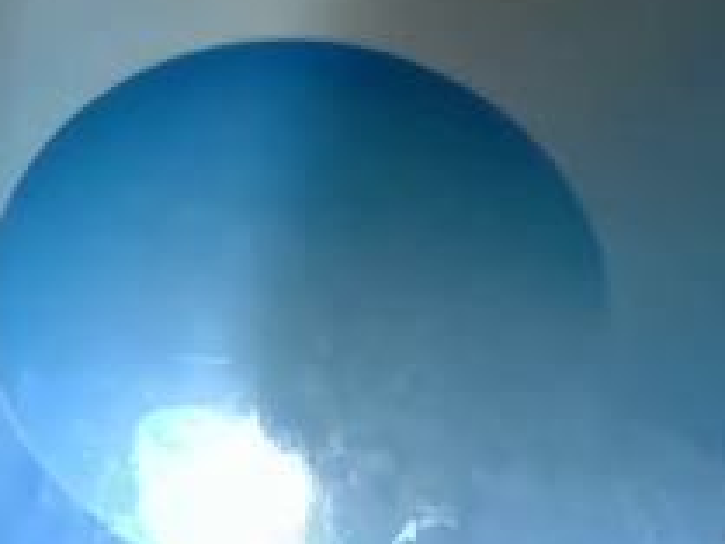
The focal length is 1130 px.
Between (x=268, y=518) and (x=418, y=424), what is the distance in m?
0.014

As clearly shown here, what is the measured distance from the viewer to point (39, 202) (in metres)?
0.076

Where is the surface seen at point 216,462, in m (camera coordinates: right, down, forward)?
(-0.011, 0.014, 0.086)

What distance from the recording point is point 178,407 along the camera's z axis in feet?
0.275

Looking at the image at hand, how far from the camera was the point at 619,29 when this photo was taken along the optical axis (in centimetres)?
7.1

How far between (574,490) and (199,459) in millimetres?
28

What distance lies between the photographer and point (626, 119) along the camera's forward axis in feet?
0.240

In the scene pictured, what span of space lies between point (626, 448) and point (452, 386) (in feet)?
0.045

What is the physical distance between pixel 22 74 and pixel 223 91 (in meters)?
0.013

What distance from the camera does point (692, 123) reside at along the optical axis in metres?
0.073

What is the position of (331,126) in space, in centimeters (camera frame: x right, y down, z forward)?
(-0.2, -1.0, 7.4)

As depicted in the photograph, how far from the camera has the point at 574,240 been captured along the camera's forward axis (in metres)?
0.077

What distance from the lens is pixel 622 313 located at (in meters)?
0.080

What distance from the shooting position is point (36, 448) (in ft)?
0.282

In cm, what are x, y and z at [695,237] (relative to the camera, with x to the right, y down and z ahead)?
(2.2, -0.2, 7.7)

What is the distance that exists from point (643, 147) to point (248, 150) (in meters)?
0.026

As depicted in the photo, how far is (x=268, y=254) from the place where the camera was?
3.06 inches
